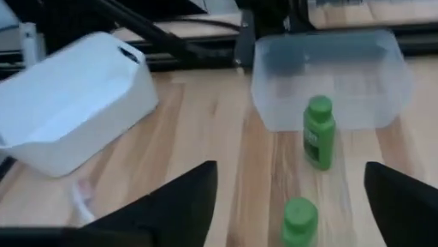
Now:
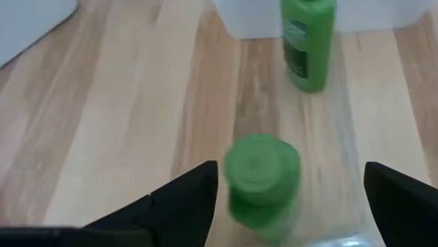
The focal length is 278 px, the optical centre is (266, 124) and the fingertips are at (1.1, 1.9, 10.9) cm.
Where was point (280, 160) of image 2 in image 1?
[309, 209]
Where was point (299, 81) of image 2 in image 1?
[314, 162]
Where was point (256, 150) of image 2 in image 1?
[297, 204]
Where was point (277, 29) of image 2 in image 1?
[298, 126]
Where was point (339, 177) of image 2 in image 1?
[339, 225]
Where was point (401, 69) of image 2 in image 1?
[380, 154]
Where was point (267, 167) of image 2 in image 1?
[303, 213]
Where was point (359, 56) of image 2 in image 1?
[353, 145]
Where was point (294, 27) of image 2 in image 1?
[311, 134]
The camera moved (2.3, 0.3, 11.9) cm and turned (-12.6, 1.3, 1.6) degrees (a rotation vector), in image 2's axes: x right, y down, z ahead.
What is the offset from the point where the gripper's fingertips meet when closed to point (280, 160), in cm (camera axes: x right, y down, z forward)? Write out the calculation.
Same point in image 1: (309, 209)
Lens distortion: small, but the point shifts too little to triangulate reliably
Depth by eye ~ 9.5 cm
Right of the camera = (x - centre x) * depth / focal length = (280 - 266) * 9.5 / 278 = 0.5 cm
Down from the camera = (y - centre y) * depth / focal length = (160 - 124) * 9.5 / 278 = 1.2 cm
Offset = (right, down, depth) - fingertips = (0.5, 1.2, 9.5) - (1.1, 1.9, 10.9) = (-0.6, -0.7, -1.4) cm
Between the fingers? maybe
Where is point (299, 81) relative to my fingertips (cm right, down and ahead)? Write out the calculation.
Same point in image 1: (314, 162)
Lens distortion: small
Corrected for the turn = (314, 162) rotated by (12.6, -1.3, -1.6) degrees = (307, 99)
Parallax in y = 99 - 81 = 18 px
Pixels from centre = 99 - 124 = -25 px
Depth = (focal length * move down - pixels from centre * move ahead) / parallax = (278 * 0.3 - (-25) * 11.9) / 18 = (83.4 - (-297.5)) / 18 = 380.9 / 18 = 21.2 cm
Right of the camera = (x - centre x) * depth / focal length = (299 - 266) * 21.2 / 278 = 2.5 cm
Down from the camera = (y - centre y) * depth / focal length = (81 - 124) * 21.2 / 278 = -3.3 cm
Offset = (right, down, depth) - fingertips = (2.5, -3.3, 21.2) - (1.1, 1.9, 10.9) = (1.4, -5.2, 10.3) cm
Between the fingers? no
